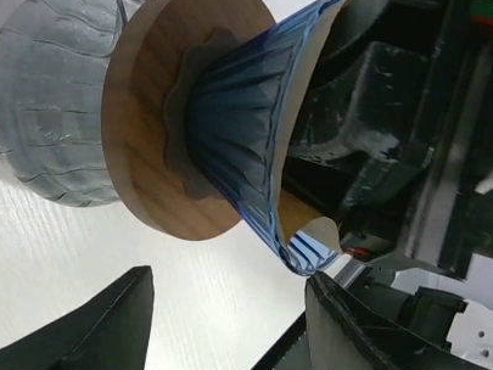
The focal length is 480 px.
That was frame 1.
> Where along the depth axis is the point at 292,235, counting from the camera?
5.6 inches
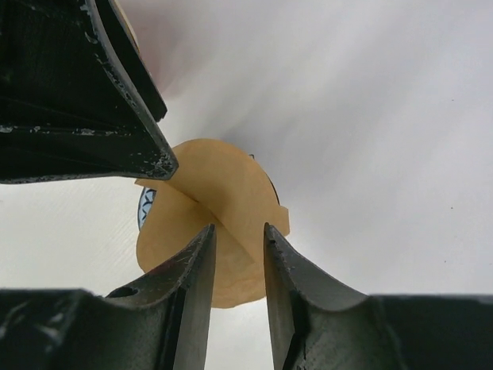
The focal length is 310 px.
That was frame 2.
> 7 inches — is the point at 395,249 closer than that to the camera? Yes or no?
No
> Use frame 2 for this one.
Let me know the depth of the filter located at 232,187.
7.4 inches
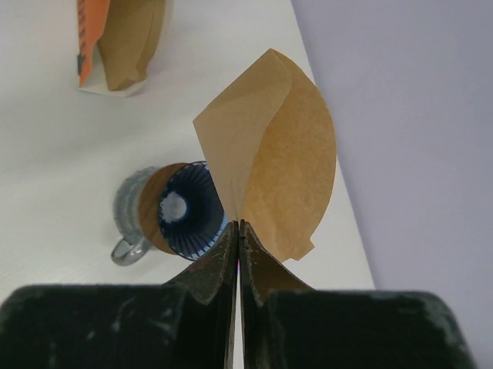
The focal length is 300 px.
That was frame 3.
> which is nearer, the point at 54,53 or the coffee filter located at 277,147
The coffee filter located at 277,147
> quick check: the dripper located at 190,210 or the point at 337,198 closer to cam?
The dripper located at 190,210
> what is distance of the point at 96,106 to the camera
14.6 inches
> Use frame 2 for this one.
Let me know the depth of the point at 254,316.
14.8 inches
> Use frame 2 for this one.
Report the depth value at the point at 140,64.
6.5 inches
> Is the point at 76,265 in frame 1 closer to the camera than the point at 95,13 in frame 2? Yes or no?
No
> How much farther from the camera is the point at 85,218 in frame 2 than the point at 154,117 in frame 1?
8.0 inches
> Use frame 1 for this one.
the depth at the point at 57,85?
7.8 inches
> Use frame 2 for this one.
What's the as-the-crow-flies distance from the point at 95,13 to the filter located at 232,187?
4.6 inches
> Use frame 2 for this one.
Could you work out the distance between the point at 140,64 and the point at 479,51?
16.0 inches
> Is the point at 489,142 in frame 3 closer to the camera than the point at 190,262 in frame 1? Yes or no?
No
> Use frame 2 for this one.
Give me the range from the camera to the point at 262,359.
14.9 inches
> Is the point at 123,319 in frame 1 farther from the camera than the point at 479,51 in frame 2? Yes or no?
No
